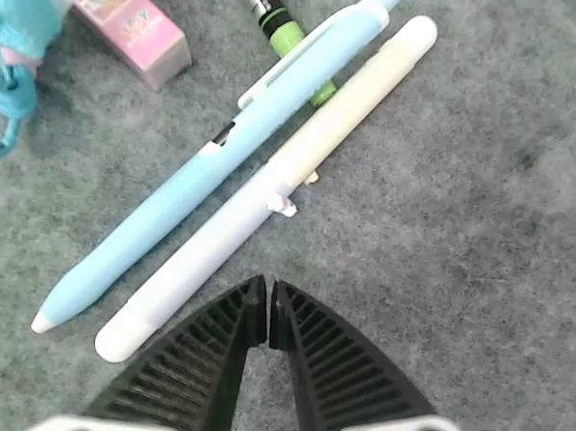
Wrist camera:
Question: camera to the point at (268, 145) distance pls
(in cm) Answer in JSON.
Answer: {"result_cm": 14.1}

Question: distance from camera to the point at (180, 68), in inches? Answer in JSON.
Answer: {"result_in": 5.5}

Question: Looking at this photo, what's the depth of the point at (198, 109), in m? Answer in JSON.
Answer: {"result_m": 0.141}

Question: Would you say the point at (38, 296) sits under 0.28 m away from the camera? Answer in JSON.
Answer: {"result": true}

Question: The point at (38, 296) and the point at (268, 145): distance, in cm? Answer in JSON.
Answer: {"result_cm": 8.2}

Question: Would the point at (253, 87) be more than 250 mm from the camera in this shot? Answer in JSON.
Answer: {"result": false}

